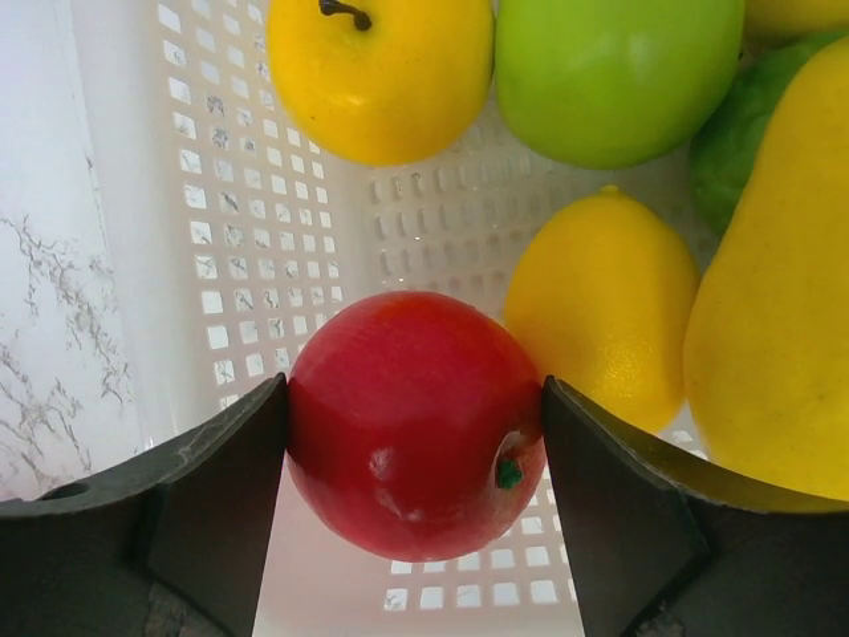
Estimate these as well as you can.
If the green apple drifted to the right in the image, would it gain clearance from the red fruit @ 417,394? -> Yes.
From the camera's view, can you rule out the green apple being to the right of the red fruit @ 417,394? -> No.
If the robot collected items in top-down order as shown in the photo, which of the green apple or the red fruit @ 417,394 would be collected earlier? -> The green apple.
